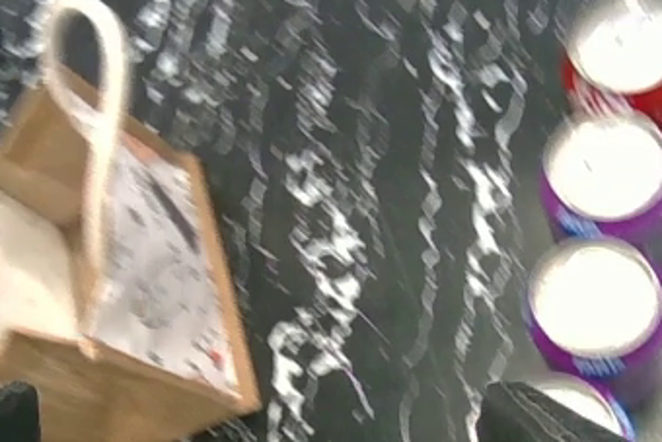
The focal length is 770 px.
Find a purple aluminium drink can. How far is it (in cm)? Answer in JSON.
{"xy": [600, 312], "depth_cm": 34.0}
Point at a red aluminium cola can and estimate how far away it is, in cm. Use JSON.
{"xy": [631, 47], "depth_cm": 36.9}
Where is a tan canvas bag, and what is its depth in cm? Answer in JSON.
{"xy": [119, 257], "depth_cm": 41.2}
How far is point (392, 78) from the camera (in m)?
0.56
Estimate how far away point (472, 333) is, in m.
0.48
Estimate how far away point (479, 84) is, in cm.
52.9
